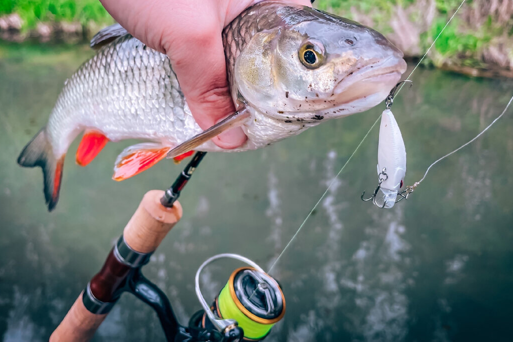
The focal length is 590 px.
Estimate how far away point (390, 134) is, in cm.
26.3
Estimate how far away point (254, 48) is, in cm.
27.3
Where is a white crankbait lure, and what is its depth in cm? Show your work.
Pixel: (390, 159)
Endpoints: (387, 207), (397, 83)
Apparent span = √((397 - 387)² + (207 - 83)²) = 124 px
True span ≈ 5.6 cm
Depth = focal length × true span / apparent span = 590 × 5.6 / 124 = 26.6 cm
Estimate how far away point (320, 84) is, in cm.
24.6
